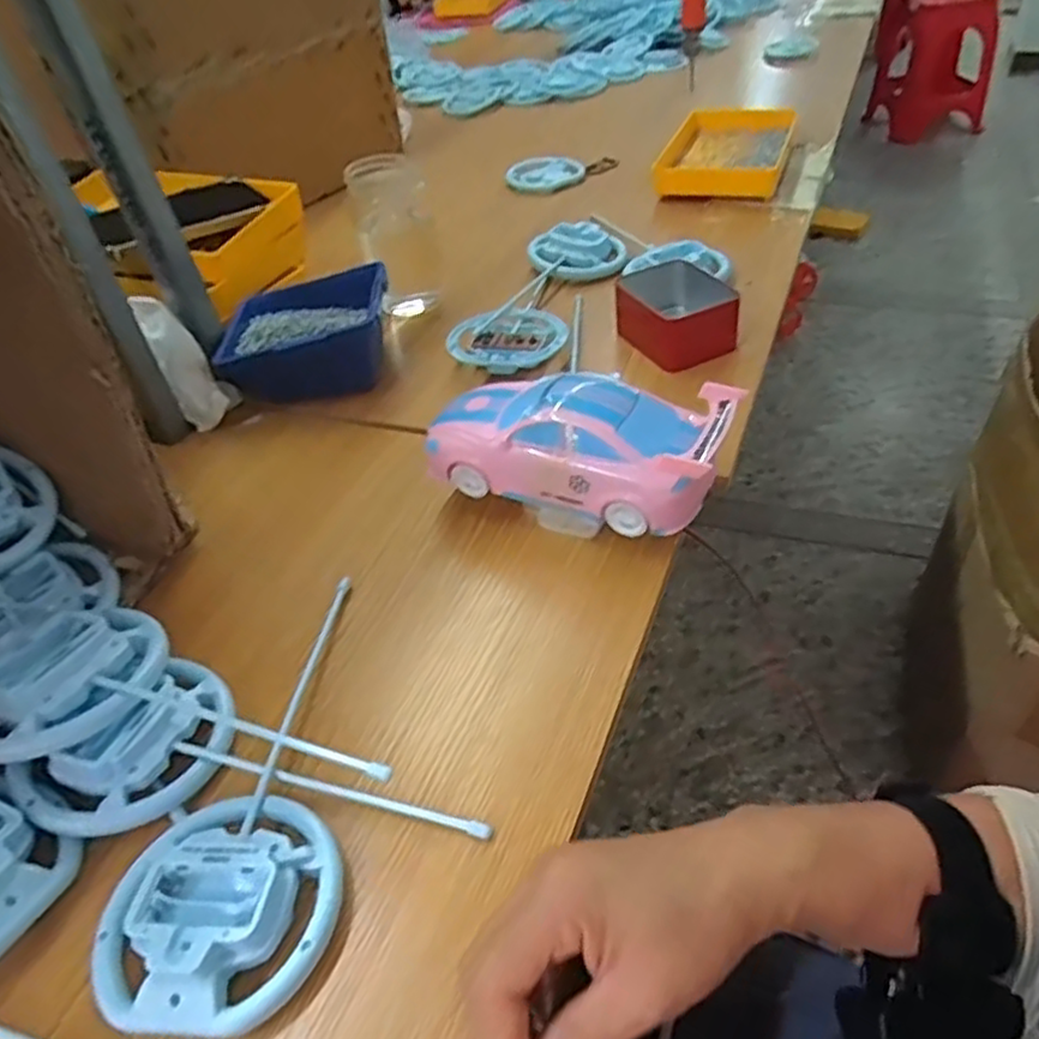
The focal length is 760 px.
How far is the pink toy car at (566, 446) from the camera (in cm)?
49.1
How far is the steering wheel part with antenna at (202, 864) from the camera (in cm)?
38.4
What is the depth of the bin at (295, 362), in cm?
65.3
